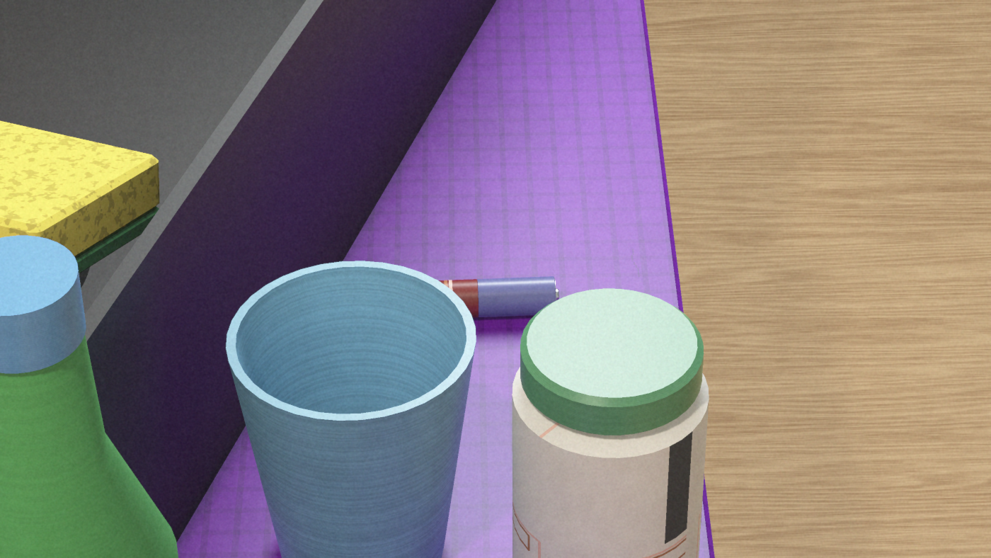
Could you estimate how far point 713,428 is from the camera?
7.001 ft

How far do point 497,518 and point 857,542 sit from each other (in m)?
1.234

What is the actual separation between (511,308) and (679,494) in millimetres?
173

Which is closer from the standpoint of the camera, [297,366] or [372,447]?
[372,447]

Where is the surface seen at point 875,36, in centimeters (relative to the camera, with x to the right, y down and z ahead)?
(40.6, -25.9, 262.5)

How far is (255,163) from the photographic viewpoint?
83.0 cm

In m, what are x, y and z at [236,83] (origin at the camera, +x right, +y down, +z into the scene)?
(-0.109, -0.082, 1.035)

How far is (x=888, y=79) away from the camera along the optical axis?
2.560 metres

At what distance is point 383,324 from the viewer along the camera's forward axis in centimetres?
80.5

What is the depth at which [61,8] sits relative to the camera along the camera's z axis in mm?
1083

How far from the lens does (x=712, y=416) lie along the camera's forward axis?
2.146 m

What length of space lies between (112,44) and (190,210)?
11.79 inches

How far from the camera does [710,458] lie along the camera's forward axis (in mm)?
2103

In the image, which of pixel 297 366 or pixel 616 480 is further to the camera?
pixel 297 366

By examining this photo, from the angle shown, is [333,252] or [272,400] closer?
[272,400]

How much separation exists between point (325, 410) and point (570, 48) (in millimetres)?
294

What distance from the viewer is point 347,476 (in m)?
0.755

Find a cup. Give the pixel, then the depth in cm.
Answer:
(354, 367), 81.5 cm
